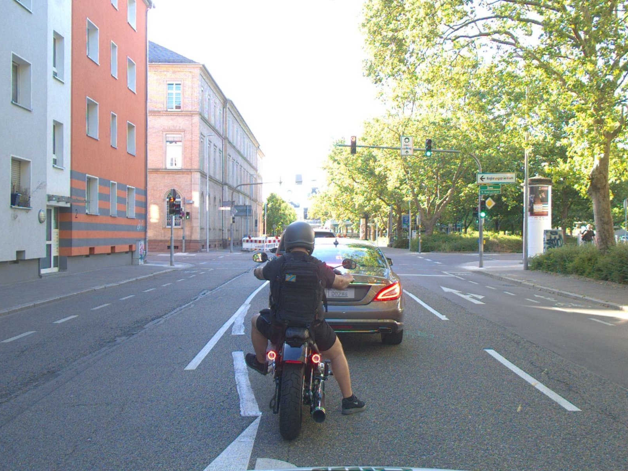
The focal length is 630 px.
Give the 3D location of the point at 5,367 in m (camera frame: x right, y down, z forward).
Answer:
(-3.70, 1.51, 7.71)

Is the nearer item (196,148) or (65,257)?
(65,257)

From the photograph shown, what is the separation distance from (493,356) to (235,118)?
61.6 m

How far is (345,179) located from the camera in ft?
249

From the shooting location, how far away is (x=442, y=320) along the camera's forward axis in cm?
1141

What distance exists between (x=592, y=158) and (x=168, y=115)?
34.2 metres

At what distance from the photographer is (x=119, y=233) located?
27201 millimetres

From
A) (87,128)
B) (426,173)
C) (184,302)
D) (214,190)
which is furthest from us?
(214,190)

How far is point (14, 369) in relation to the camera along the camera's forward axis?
292 inches

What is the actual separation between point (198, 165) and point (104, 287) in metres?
30.8

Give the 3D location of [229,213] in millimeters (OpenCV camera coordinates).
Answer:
(-8383, -2109, 63441)

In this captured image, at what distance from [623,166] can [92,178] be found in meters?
21.7

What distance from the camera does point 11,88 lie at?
17583 mm

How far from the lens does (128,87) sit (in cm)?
2835

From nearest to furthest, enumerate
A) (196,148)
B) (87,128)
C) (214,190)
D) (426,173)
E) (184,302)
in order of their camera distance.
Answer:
(184,302) → (87,128) → (196,148) → (426,173) → (214,190)

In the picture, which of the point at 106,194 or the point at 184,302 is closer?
the point at 184,302

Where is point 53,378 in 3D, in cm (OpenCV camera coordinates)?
(-287, 151, 706)

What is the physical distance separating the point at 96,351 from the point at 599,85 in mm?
15115

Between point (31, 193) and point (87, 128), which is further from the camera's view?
point (87, 128)

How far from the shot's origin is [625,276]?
59.7 ft

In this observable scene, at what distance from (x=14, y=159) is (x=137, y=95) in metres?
12.4

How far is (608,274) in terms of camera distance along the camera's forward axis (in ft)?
63.9

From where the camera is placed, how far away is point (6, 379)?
7.00m
